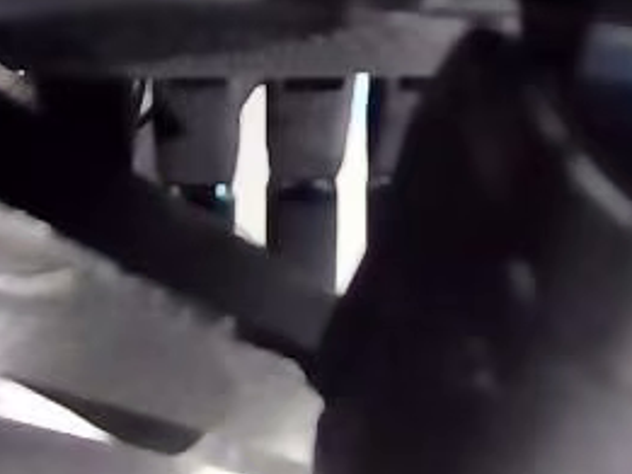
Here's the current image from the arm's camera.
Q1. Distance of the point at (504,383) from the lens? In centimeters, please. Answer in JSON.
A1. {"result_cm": 5.7}

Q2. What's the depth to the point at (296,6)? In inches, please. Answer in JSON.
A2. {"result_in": 2.2}

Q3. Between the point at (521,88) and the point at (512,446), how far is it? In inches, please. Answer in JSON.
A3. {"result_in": 1.1}

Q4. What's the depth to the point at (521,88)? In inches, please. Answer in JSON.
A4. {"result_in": 2.2}

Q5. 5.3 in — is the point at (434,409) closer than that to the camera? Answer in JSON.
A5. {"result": true}

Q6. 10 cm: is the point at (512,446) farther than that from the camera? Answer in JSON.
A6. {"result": false}

